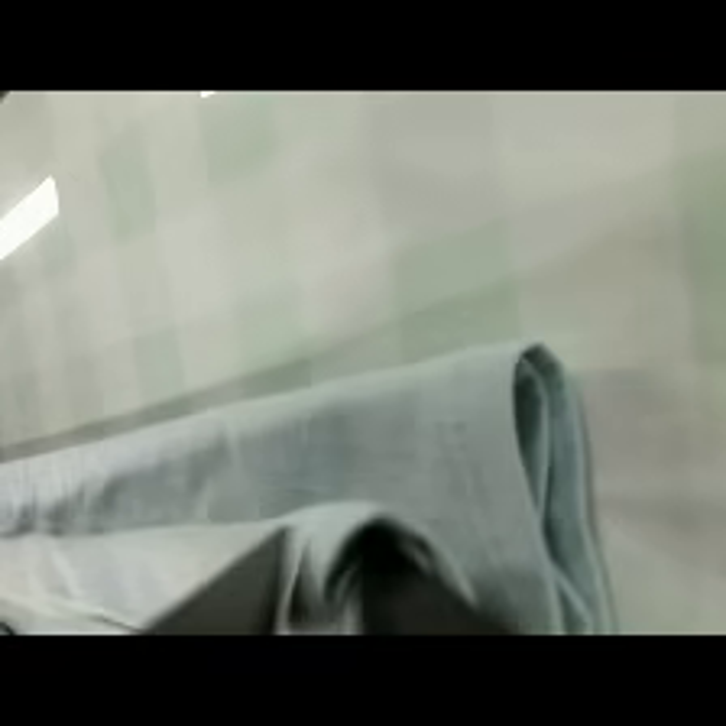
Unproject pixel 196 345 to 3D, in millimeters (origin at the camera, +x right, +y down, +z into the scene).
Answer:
(-48, -24, 300)

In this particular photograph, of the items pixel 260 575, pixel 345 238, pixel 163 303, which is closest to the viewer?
pixel 260 575

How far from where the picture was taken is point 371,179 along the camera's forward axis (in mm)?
216

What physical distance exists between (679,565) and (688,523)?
10mm

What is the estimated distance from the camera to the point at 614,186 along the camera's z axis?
163mm

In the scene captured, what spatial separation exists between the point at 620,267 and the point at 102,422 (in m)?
0.28

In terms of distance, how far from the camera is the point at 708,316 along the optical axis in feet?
0.51

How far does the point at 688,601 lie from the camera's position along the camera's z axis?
0.546ft

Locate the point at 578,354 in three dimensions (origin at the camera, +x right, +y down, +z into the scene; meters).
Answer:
(0.062, -0.011, 0.175)

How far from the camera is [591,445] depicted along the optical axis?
17.5 centimetres

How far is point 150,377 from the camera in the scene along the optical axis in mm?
333

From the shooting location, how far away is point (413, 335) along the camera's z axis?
0.702 ft

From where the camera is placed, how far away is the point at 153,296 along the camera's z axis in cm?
31.9

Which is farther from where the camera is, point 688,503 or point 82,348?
point 82,348

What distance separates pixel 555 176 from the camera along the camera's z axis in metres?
0.17

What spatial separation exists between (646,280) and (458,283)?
0.05 m

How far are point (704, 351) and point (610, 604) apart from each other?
6.4 cm

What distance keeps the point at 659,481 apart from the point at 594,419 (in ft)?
0.06

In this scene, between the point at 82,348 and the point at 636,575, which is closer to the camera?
the point at 636,575

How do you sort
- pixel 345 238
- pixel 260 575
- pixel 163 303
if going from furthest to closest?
pixel 163 303 → pixel 345 238 → pixel 260 575

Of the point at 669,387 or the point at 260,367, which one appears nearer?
the point at 669,387

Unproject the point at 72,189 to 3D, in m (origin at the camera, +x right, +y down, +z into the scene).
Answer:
(-0.117, -0.104, 0.360)

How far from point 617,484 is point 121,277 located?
0.792 ft
